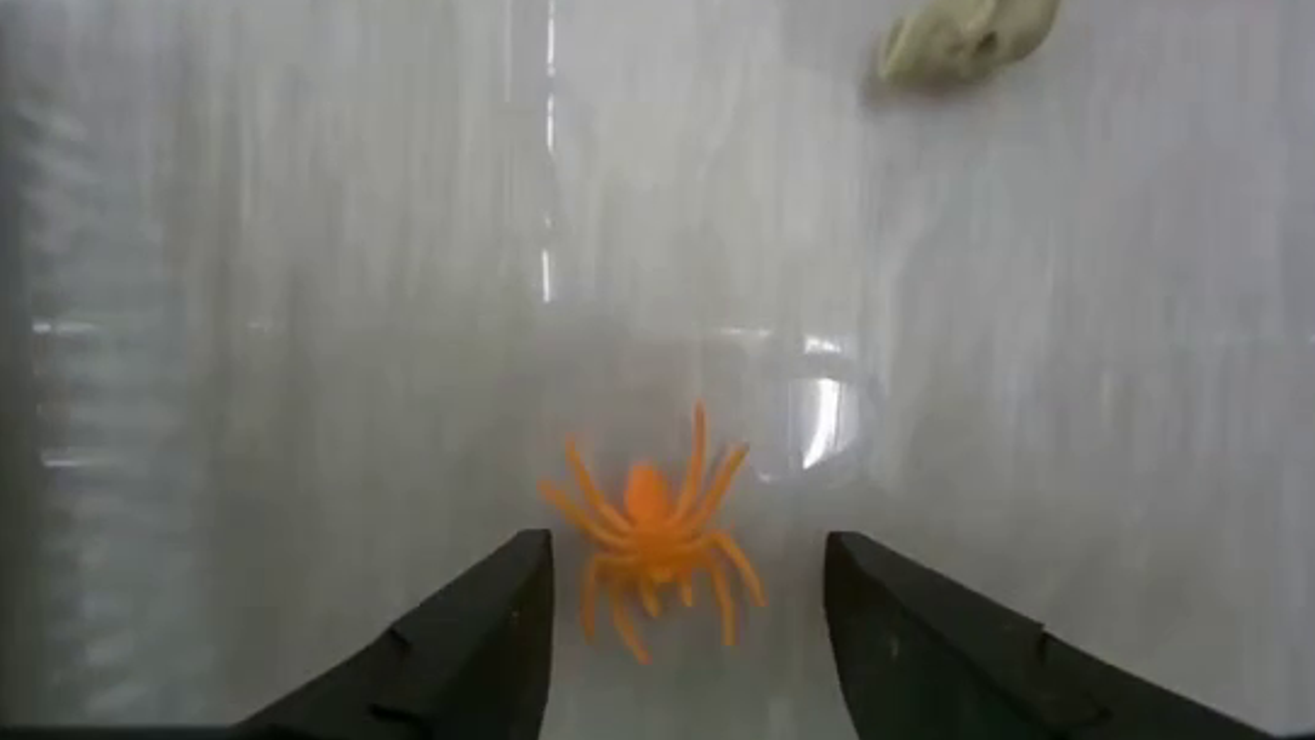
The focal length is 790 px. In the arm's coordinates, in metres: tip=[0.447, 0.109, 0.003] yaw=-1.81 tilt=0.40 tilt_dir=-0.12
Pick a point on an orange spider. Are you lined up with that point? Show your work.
Orange spider: pixel (651, 532)
Spot straight below the gripper: (693, 566)
Error right in the image ~ -0.005 m
Error up in the image ~ 0.005 m
Image right, in the arm's axes = (cos(yaw), sin(yaw)) = (cos(-1.81), sin(-1.81)) = (-0.237, -0.972)
Image up, in the arm's axes = (-sin(yaw), cos(yaw)) = (0.972, -0.237)
Move = error right * image right + error up * image up = -0.005 * (-0.237, -0.972) + 0.005 * (0.972, -0.237) = (0.006, 0.004) m
New position = tip + move = (0.447, 0.109) + (0.006, 0.004) = (0.453, 0.113) m
Distance to move = sqrt(0.006**2 + 0.004**2) = 0.007 m
Lined up (within 0.02 m)? 0.007 < 0.02, so yes
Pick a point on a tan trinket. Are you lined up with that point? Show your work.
Tan trinket: pixel (959, 35)
Spot straight below the gripper: (693, 566)
Error right in the image ~ 0.035 m
Error up in the image ~ 0.070 m
Image right, in the arm's axes = (cos(yaw), sin(yaw)) = (cos(-1.81), sin(-1.81)) = (-0.237, -0.972)
Image up, in the arm's axes = (-sin(yaw), cos(yaw)) = (0.972, -0.237)
Move = error right * image right + error up * image up = 0.035 * (-0.237, -0.972) + 0.070 * (0.972, -0.237) = (0.060, -0.051) m
New position = tip + move = (0.447, 0.109) + (0.060, -0.051) = (0.507, 0.058) m
Distance to move = sqrt(0.060**2 + (-0.051)**2) = 0.079 m
Lined up (within 0.02 m)? 0.079 >= 0.02, so no
